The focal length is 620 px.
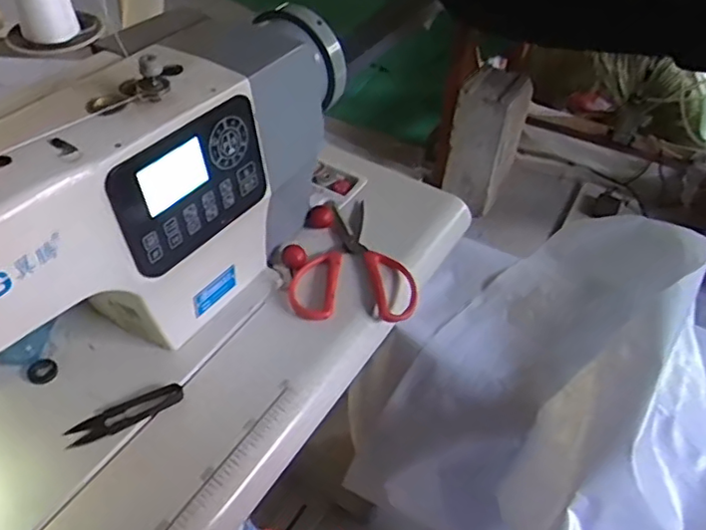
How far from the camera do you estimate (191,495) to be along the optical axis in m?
0.494

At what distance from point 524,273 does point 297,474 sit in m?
0.611

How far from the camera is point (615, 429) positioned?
740 mm

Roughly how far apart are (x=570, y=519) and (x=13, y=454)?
56.9cm

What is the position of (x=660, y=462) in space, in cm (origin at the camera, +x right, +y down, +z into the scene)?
(36.2, 23.3, 72.3)

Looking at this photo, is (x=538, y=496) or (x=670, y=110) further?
(x=670, y=110)

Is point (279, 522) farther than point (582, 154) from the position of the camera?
No

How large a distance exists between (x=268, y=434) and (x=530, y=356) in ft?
1.510

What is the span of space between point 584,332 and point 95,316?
2.131ft

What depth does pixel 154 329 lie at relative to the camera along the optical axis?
0.547 meters

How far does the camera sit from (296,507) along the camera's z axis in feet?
3.997

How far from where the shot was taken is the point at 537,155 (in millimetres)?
1974

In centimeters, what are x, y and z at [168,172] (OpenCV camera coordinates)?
(-14.3, -7.1, 47.4)

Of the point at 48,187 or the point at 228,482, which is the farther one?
the point at 228,482

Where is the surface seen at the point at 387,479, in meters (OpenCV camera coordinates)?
(0.056, 0.348, 0.997)

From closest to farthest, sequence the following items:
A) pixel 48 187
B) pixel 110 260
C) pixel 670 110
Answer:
pixel 48 187 → pixel 110 260 → pixel 670 110

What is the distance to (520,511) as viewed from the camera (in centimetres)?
70.8

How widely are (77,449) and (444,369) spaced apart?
505 millimetres

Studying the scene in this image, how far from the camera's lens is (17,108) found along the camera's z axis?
1.541 feet

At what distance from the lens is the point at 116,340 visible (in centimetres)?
59.9

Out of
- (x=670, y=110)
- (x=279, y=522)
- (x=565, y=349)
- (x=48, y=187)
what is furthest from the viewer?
(x=670, y=110)

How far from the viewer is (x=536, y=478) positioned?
72.2 cm

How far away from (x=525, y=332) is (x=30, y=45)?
789 millimetres
